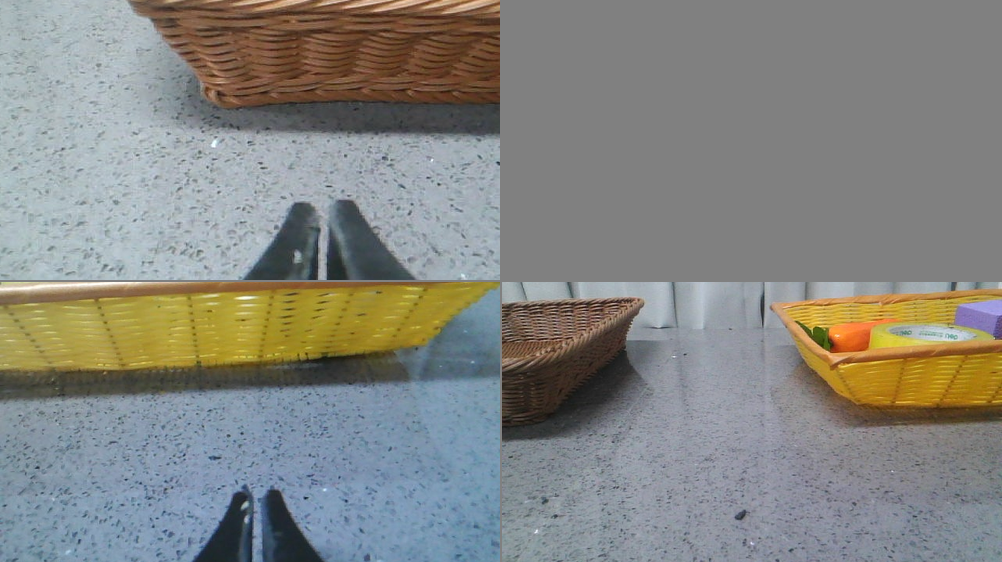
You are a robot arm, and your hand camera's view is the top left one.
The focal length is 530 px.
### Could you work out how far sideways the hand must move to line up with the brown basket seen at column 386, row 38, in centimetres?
2.5 cm right

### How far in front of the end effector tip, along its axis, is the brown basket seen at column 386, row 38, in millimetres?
95 mm

